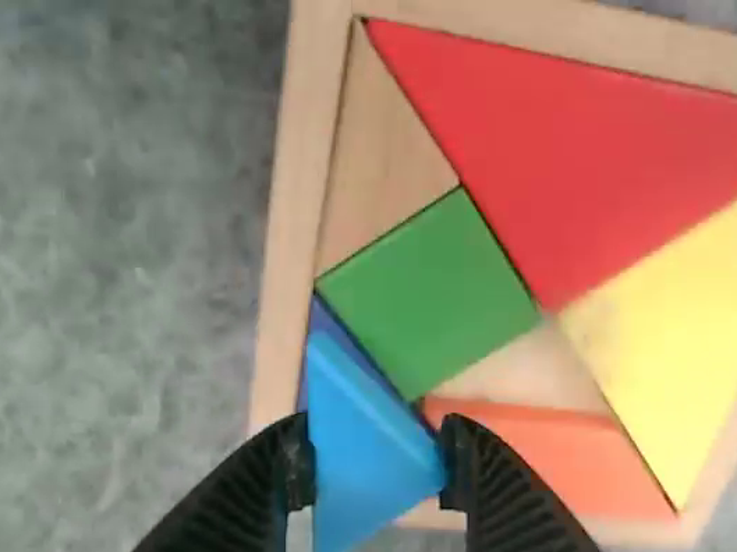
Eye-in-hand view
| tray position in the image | [300, 181] |
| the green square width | 3.6 centimetres |
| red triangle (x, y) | [580, 152] |
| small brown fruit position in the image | no small brown fruit visible |
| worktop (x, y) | [106, 209] |
